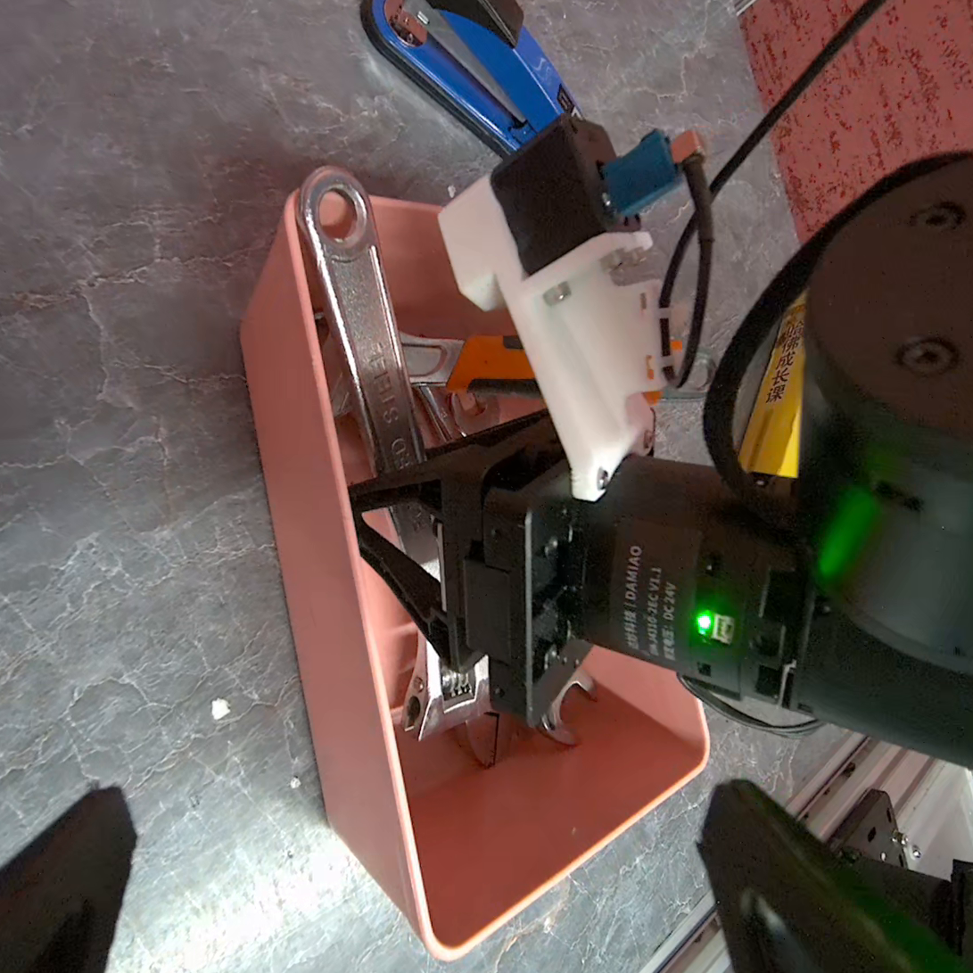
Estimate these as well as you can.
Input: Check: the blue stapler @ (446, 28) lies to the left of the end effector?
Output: no
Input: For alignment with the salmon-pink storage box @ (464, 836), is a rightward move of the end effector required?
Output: yes
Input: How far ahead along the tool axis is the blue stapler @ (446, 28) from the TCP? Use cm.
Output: Approximately 34 cm.
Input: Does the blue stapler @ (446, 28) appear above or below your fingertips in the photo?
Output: The blue stapler @ (446, 28) appears above the fingertips in the photo.
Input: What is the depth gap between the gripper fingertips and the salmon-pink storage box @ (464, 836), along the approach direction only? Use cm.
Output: Roughly 9 cm ahead of the tips.
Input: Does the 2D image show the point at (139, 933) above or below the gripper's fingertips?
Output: The point at (139, 933) appears below the gripper's fingertips in the 2D image.
